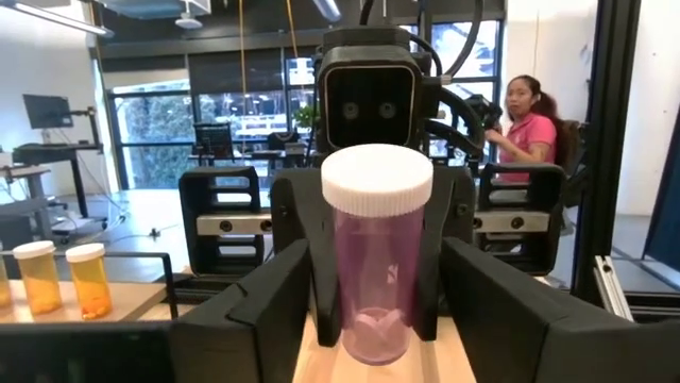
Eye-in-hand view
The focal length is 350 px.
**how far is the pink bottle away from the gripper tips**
The pink bottle is 40 mm away.

